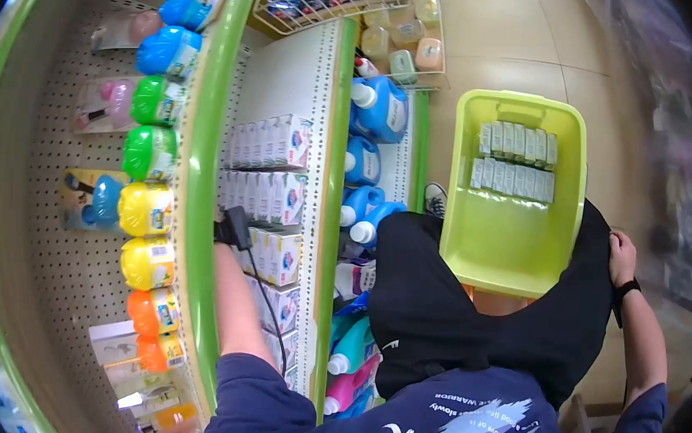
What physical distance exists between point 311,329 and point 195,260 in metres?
0.34

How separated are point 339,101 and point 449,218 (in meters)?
0.39

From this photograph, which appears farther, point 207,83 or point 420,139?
point 420,139

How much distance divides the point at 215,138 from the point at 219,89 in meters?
0.06

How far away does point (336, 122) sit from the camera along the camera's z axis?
489mm

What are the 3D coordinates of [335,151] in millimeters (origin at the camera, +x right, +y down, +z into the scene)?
(-19, -125, 489)

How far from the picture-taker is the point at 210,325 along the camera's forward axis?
10.54 inches

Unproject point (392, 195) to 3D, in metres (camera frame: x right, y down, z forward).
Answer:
(0.150, -0.068, 0.827)

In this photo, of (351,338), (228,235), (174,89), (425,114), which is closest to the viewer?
(174,89)

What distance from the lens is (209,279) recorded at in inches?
10.32

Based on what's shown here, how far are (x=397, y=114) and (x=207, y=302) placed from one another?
2.228 ft

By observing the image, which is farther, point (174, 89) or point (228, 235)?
point (228, 235)

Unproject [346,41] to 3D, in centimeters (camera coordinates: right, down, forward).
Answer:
(0.4, -37.6, 46.6)

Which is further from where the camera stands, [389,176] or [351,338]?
[389,176]

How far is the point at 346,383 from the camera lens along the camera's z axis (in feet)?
2.26

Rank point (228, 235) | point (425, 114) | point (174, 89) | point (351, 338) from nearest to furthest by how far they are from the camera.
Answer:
1. point (174, 89)
2. point (228, 235)
3. point (351, 338)
4. point (425, 114)

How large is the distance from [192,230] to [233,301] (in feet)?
0.41

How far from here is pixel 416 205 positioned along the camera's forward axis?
805 millimetres

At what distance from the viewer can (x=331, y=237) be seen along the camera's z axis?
1.636 ft

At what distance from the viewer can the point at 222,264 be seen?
340 millimetres

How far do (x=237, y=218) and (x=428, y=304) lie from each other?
1.123ft

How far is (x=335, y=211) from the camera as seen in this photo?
19.68 inches

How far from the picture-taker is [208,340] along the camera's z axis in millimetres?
268
